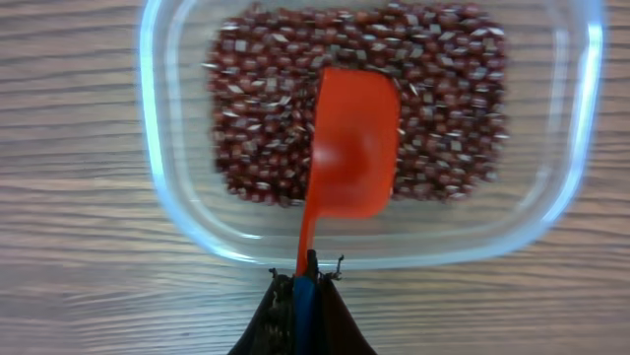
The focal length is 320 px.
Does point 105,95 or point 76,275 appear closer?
point 105,95

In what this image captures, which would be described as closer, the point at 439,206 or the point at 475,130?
the point at 475,130

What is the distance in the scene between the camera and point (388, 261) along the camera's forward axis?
0.201m

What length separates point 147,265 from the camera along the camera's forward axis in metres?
0.195

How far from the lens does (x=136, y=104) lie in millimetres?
176

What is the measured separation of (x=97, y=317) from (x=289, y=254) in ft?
0.422

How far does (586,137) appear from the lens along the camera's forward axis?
190 mm

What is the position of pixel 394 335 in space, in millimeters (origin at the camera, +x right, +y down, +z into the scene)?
(55, 106, 212)

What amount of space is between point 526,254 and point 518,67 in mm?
116

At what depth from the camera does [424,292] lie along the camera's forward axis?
20.6cm

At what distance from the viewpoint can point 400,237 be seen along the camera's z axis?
19.8 cm

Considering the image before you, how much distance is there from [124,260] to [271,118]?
130 mm

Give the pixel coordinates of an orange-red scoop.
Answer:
[353,143]

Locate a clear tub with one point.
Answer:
[566, 177]

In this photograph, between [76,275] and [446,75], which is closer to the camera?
[446,75]

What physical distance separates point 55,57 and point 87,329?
0.165 meters

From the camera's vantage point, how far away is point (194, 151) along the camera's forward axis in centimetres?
18.2

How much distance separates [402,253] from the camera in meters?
0.200

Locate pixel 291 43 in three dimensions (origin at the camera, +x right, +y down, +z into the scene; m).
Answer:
(-0.009, -0.058, 0.140)
